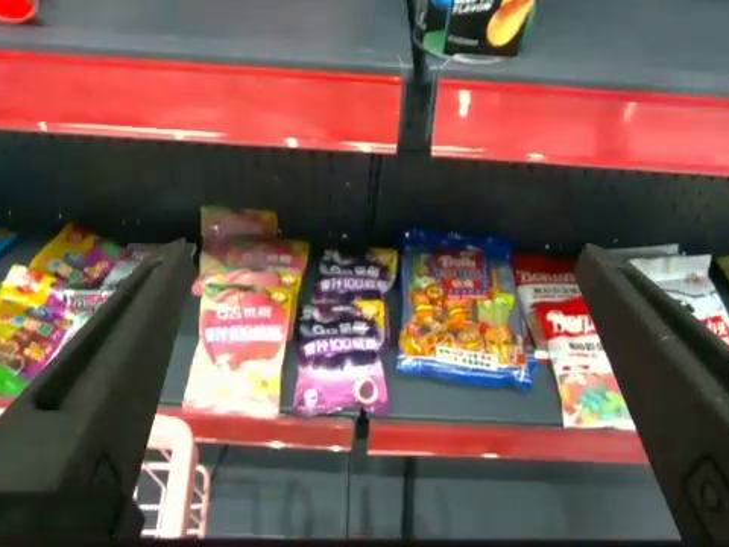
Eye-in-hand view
(1) Need to know the nearer one: the spot at 617,508 or the spot at 439,161.
Solution: spot at 439,161
(2) What's the z-distance of the spot at 652,236 from the camera? I need it in m. No need to be exact. Digits only.
Solution: 0.77
(3) how far the spot at 439,161 from the spot at 652,236
I need it in m. No need to be exact. Digits only.
Solution: 0.36
(4) If I drew a straight line from the spot at 498,242 to the spot at 617,508, how long would it be? I need it in m. No need to be exact. Digits only.
Solution: 0.61
(5) The spot at 549,415 is how far from the camera? I need it in m. No need to be exact. Digits only.
Solution: 0.60
(6) Estimate the true distance between the spot at 577,345 and the spot at 549,415. I need it in m. No need to be exact. Digits only.
Solution: 0.10
